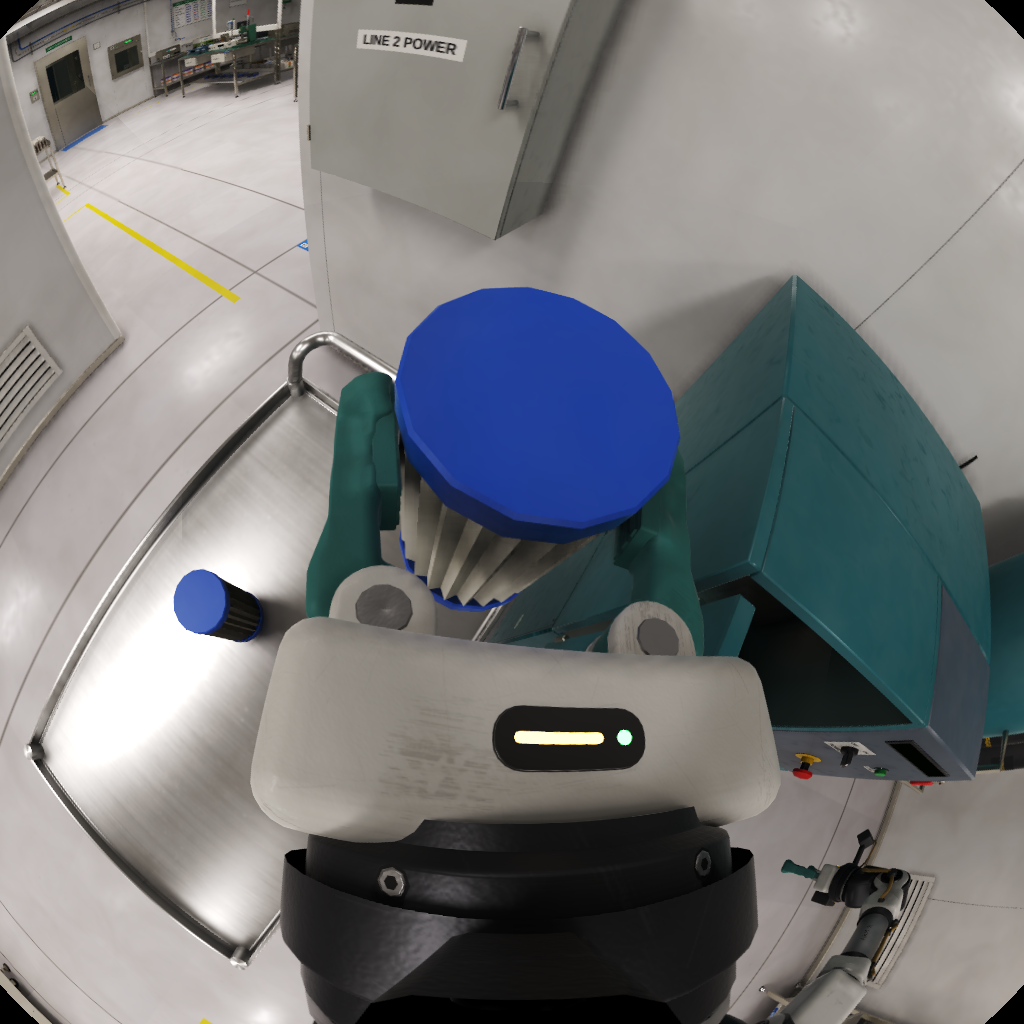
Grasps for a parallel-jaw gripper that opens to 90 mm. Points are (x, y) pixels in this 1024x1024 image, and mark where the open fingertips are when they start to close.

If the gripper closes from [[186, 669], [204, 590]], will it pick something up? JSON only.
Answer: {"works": false, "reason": "finger_hits_object"}

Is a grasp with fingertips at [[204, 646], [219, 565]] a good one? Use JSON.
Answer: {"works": true}

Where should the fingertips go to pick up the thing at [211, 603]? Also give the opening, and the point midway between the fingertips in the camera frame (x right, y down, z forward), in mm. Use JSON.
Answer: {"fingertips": [[202, 644], [223, 567]], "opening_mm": 86, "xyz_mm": [-314, 98, 355]}

